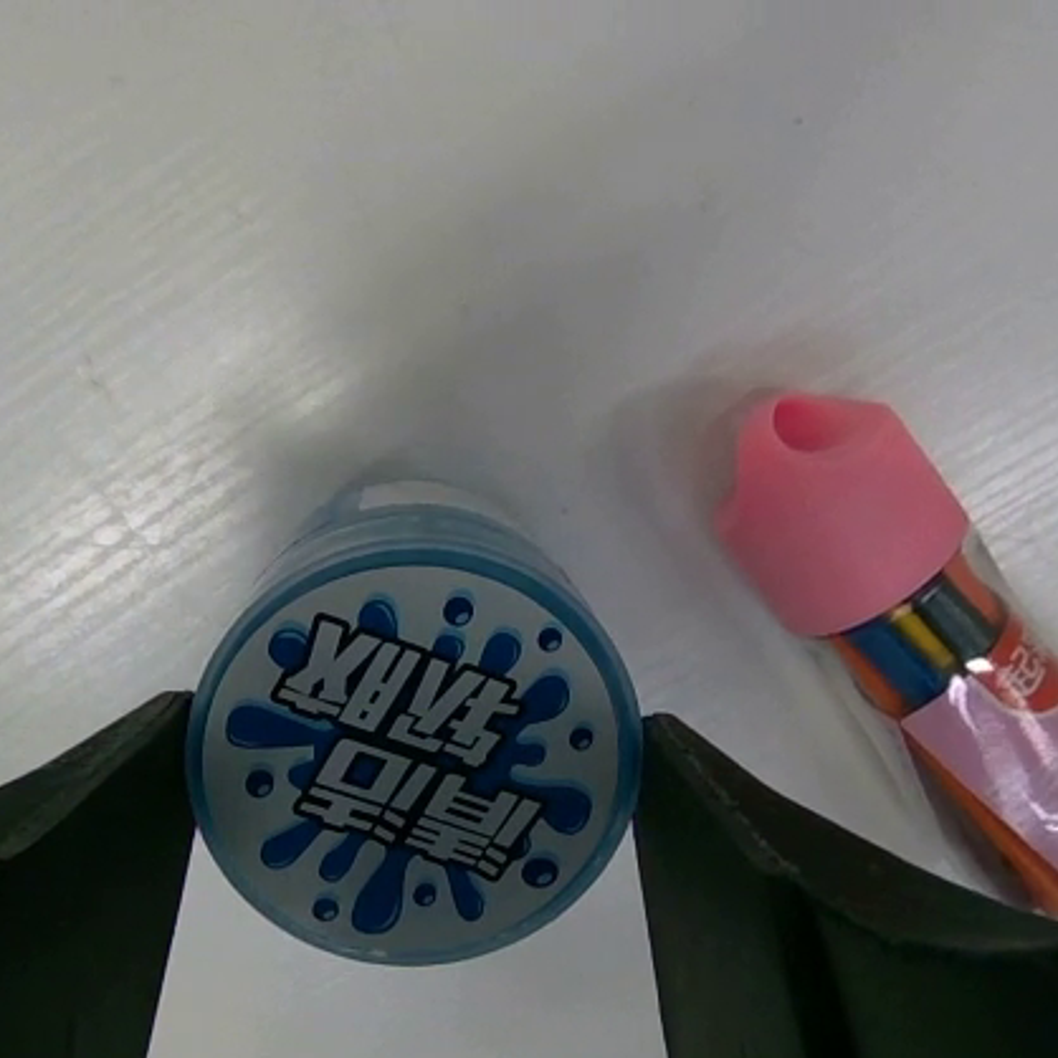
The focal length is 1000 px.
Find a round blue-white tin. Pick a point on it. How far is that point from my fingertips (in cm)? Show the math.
Where the fingertips would meet: at (414, 727), depth ≈ 14.9 cm
Round blue-white tin: at (413, 745), depth ≈ 13.6 cm
Forward = object depth - fingertip depth = 13.6 - 14.9 = -1.3 cm
Right of the fingertips ≈ 0.0 cm
Down from the fingertips ≈ 0.1 cm
Total distance = √(forward² + right² + down²) = √((-1.3)² + 0.0² + 0.1²) = 1.3 cm
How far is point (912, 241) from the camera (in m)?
0.210
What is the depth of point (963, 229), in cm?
21.0
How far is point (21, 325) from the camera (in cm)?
20.4
